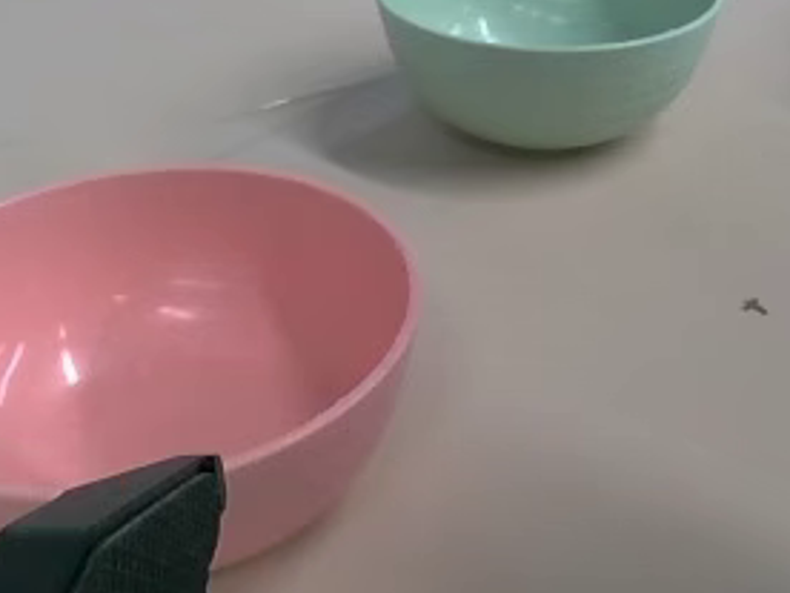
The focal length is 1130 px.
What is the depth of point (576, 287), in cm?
34.3
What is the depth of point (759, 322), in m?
0.33
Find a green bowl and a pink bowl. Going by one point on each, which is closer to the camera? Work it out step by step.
Green bowl: at (539, 15), depth ≈ 47.3 cm
Pink bowl: at (101, 328), depth ≈ 30.4 cm
Depths: 30.4 < 47.3
Answer: pink bowl
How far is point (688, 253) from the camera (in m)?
0.36
